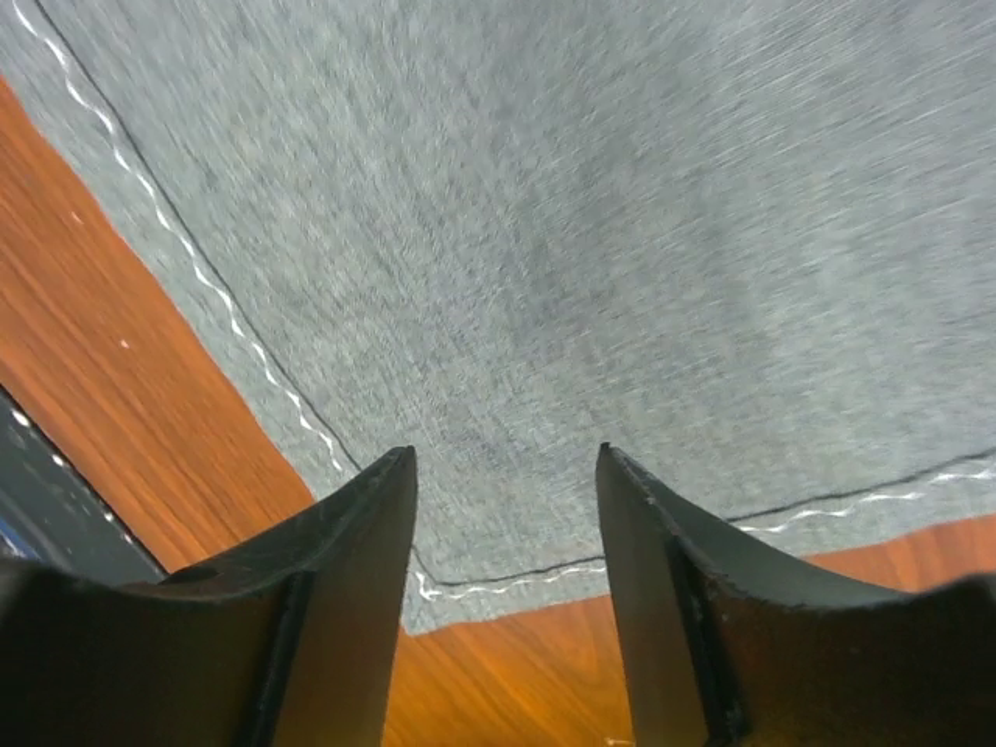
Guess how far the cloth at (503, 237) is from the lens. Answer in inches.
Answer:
Approximately 7.6 in
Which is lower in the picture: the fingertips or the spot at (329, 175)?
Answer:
The fingertips
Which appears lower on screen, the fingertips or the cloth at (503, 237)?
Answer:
The fingertips
